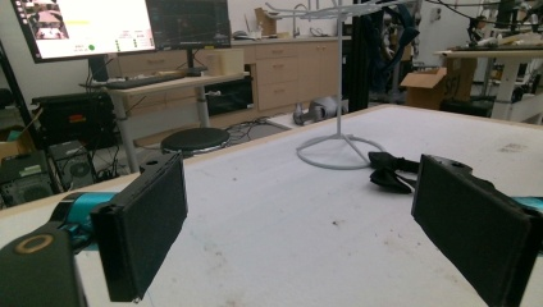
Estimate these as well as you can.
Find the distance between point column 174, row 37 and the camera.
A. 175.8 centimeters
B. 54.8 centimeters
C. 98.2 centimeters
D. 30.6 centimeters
A. 175.8 centimeters
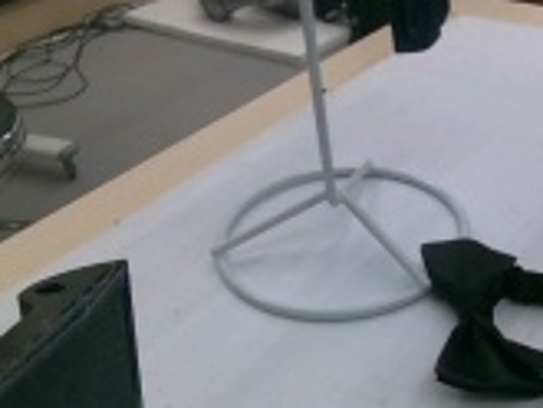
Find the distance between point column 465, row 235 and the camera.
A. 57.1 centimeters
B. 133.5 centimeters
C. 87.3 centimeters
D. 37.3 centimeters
D. 37.3 centimeters
